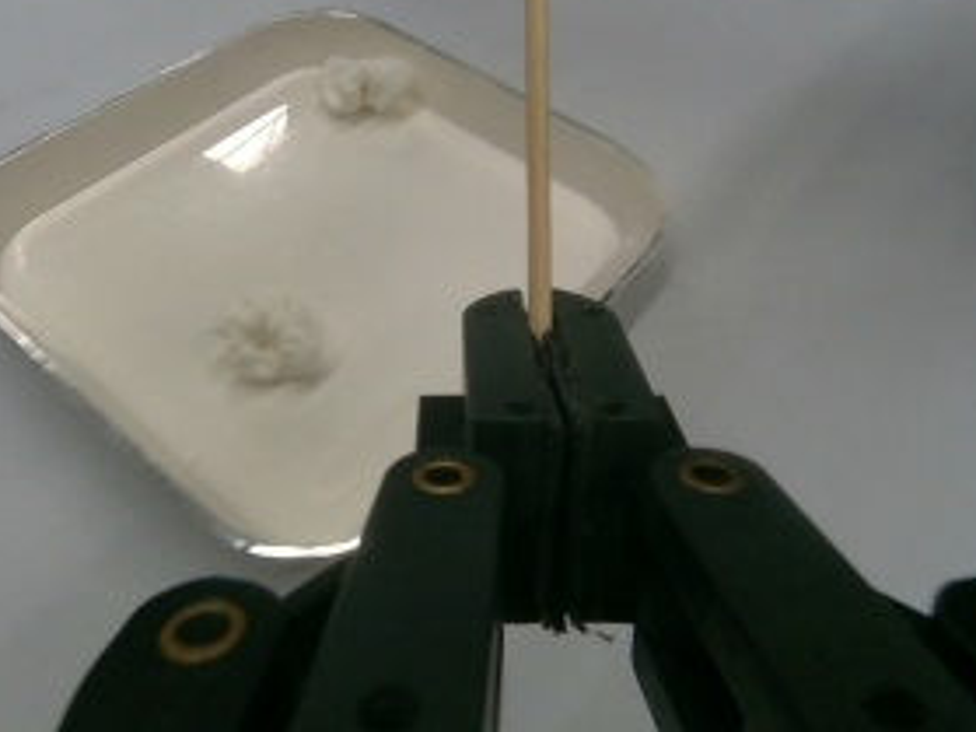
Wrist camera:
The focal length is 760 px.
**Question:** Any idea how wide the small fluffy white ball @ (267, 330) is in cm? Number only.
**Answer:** 2.3

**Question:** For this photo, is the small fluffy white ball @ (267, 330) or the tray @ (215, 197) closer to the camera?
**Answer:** small fluffy white ball

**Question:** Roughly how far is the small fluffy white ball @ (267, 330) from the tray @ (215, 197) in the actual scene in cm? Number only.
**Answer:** 6.3

